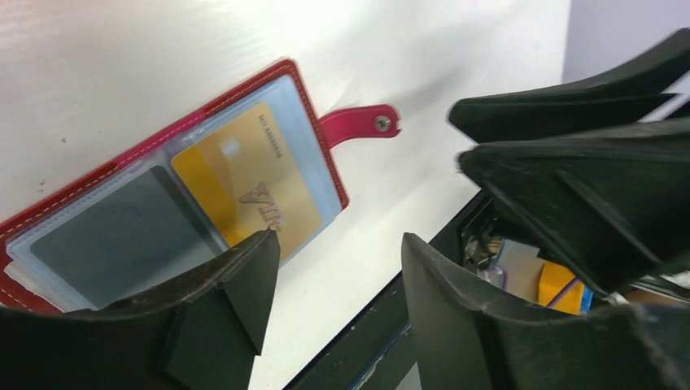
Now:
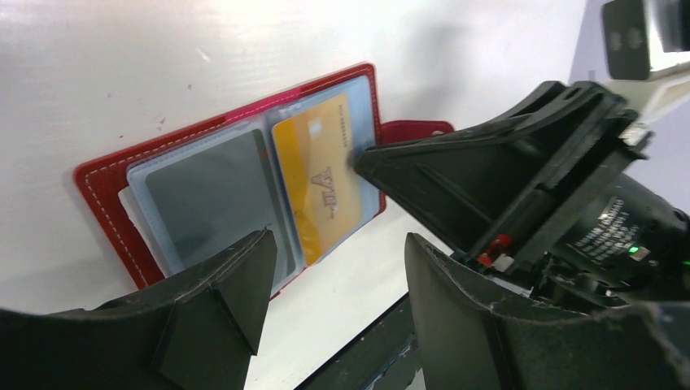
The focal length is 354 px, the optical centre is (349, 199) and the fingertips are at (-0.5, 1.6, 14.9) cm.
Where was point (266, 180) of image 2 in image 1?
[184, 214]
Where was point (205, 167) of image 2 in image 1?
[104, 219]
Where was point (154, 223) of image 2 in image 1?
[58, 286]
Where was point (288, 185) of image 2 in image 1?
[210, 213]
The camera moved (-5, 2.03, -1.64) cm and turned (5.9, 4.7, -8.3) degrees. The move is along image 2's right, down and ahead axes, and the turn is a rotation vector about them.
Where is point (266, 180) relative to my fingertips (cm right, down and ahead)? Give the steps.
Match in image 1: (184, 214)
Lens distortion: small
Without the rotation = (184, 214) rotated by (-5.9, -4.7, 8.3) degrees = (143, 225)
Disparity in x = 143 − 266 = -123 px
Pixels from centre = 143 − 349 = -206 px
Depth = (focal length × move right − pixels from centre × move ahead) / disparity = (354 × (-5) − (-206) × (-1.64)) / (-123) = (-1770 − 337.84) / (-123) = -2107.84 / (-123) = 17.1 cm
Right of the camera = (x − centre x) × depth / focal length = (266 − 349) × 17.1 / 354 = -4.0 cm
Down from the camera = (y − centre y) × depth / focal length = (180 − 199) × 17.1 / 354 = -0.9 cm
From the fingertips = (right, down, depth) − fingertips = (-4.0, -0.9, 17.1) − (-0.5, 1.6, 14.9) = (-3.5, -2.5, 2.2) cm
Between the fingers? no
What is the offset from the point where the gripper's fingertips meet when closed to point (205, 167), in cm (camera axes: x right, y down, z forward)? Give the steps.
Match in image 1: (104, 219)
Lens distortion: small
Without the rotation = (104, 219) rotated by (-5.9, -4.7, 8.3) degrees = (54, 218)
Disparity in x = 54 − 205 = -151 px
Pixels from centre = 54 − 349 = -295 px
Depth = (focal length × move right − pixels from centre × move ahead) / disparity = (354 × (-5) − (-295) × (-1.64)) / (-151) = (-1770 − 483.8) / (-151) = -2253.8 / (-151) = 14.9 cm
Right of the camera = (x − centre x) × depth / focal length = (205 − 349) × 14.9 / 354 = -6.1 cm
Down from the camera = (y − centre y) × depth / focal length = (167 − 199) × 14.9 / 354 = -1.3 cm
From the fingertips = (right, down, depth) − fingertips = (-6.1, -1.3, 14.9) − (-0.5, 1.6, 14.9) = (-5.6, -2.9, 0.0) cm
Between the fingers? no
